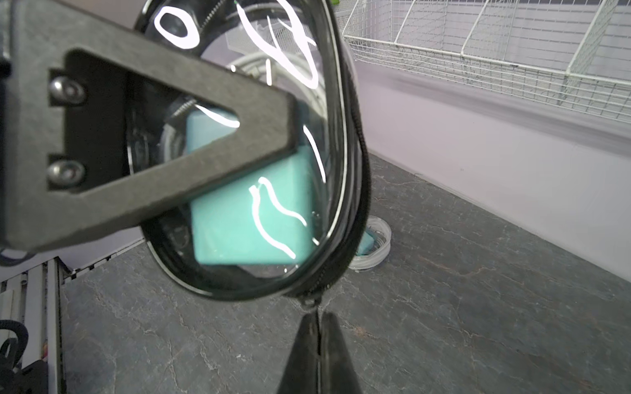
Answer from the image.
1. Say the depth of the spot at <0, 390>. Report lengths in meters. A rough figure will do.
0.29 meters.
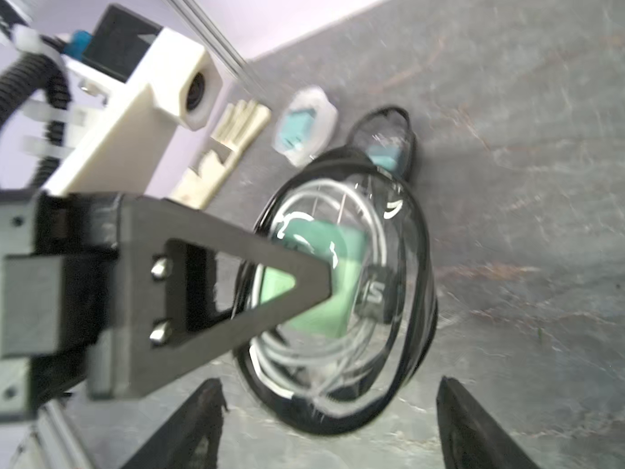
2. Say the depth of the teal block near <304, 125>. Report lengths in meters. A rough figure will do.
0.39 meters.
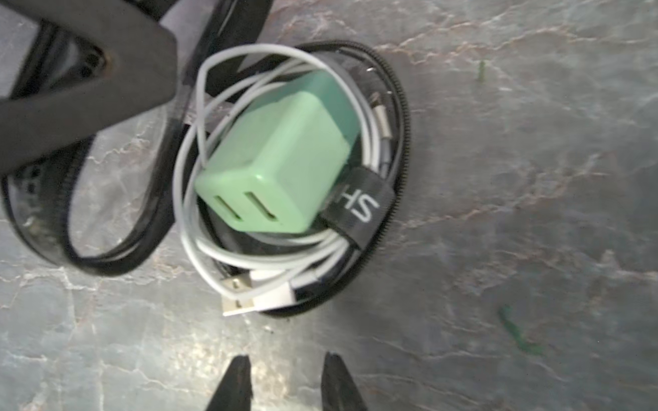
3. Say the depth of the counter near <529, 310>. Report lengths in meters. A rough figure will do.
0.13 meters.
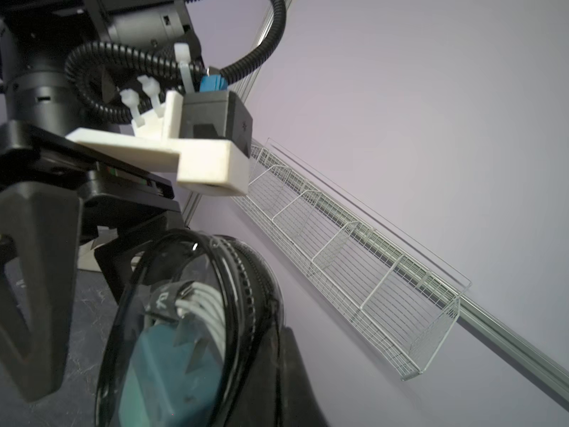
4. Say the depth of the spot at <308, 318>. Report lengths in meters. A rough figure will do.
0.61 meters.
